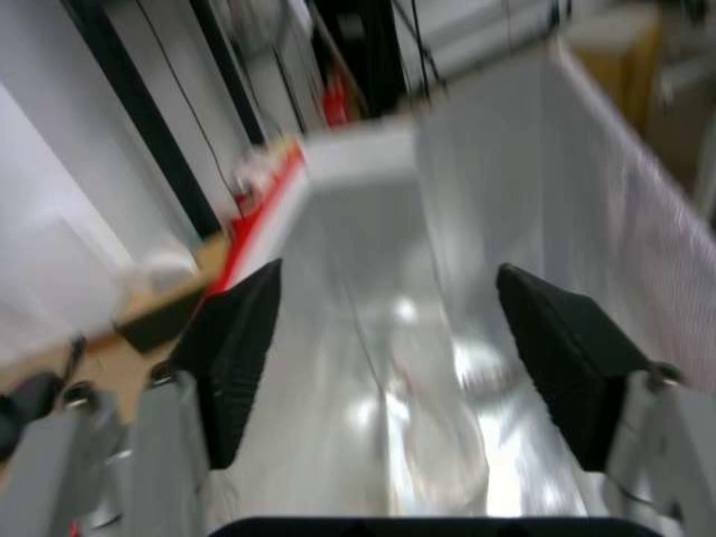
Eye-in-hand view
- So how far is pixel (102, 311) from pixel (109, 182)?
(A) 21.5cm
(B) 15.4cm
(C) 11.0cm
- A
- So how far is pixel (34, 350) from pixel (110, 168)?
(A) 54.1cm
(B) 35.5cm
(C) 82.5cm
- B
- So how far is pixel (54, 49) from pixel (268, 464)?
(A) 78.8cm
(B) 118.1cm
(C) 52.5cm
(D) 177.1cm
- A
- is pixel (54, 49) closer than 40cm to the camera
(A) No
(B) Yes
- A
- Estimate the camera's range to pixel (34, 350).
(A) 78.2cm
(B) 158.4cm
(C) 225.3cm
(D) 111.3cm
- A
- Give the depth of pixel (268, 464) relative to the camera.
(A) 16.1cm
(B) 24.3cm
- B
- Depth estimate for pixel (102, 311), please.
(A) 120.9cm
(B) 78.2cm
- B
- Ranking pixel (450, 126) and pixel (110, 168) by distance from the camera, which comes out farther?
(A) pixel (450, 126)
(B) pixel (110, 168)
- B
